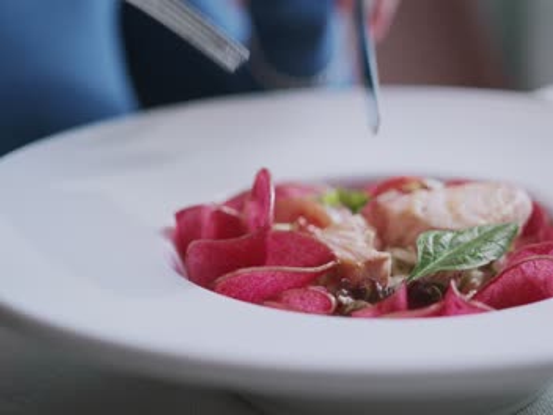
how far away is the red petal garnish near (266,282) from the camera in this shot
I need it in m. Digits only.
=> 0.490
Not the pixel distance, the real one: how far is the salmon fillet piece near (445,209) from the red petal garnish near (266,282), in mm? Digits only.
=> 96
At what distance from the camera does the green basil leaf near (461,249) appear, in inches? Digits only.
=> 20.4
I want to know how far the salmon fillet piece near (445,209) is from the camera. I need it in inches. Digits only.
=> 22.1
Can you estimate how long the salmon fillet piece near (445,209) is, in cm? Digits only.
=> 6.1
